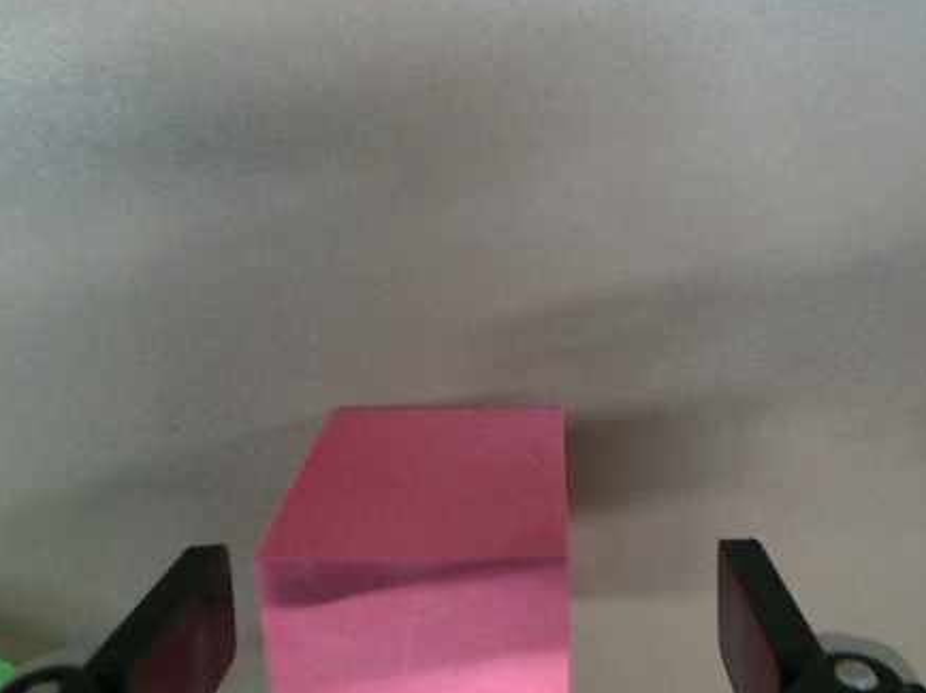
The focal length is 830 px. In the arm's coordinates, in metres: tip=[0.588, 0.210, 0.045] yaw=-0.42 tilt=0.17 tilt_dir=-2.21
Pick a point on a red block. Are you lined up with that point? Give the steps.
Red block: at (421, 581)
Spot straight below the gripper: (478, 553)
Error right in the picture ~ -0.009 m
Error up in the picture ~ 0.007 m, after correcting for the viewing angle (in raw pixels, the point is below the landing spot)
Picture right, in the arm's axes = (cos(yaw), sin(yaw)) = (cos(-0.42), sin(-0.42)) = (0.913, -0.408)
Picture up, in the arm's axes = (-sin(yaw), cos(yaw)) = (0.408, 0.913)
Move = error right * picture right + error up * picture up = -0.009 * (0.913, -0.408) + 0.007 * (0.408, 0.913) = (-0.005, 0.010) m
Goal = tip + move = (0.588, 0.210) + (-0.005, 0.010) = (0.583, 0.220) m
Distance to move = sqrt((-0.005)**2 + 0.010**2) = 0.011 m
Lined up (within 0.02 m)? 0.011 < 0.02, so yes
